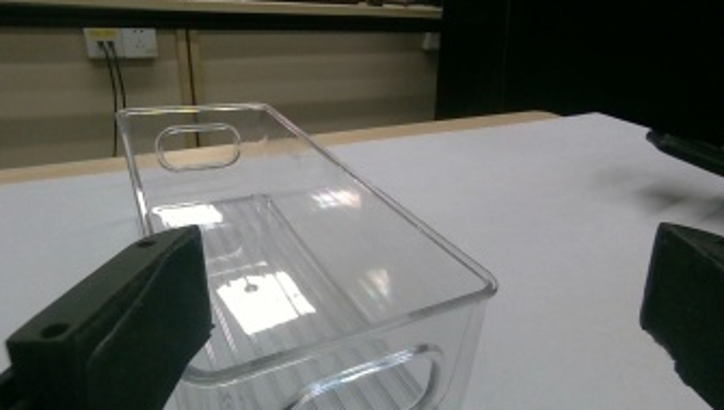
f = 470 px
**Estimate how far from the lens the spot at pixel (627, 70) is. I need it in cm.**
Around 134.3 centimeters.

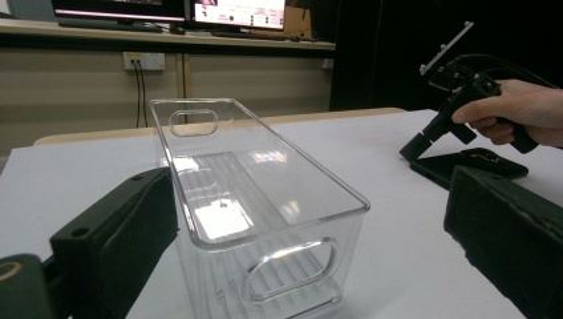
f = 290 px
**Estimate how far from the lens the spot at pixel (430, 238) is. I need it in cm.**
Around 26.2 centimeters.

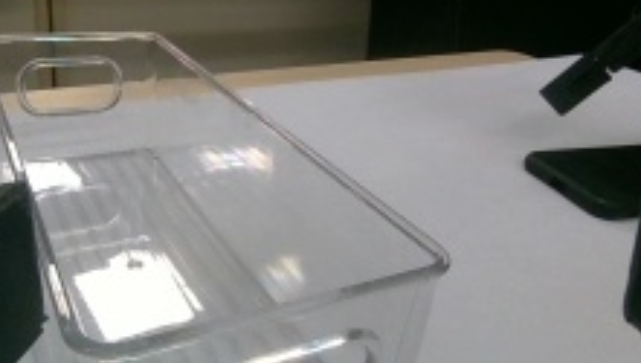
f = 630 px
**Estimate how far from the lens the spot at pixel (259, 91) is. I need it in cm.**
Around 51.0 centimeters.

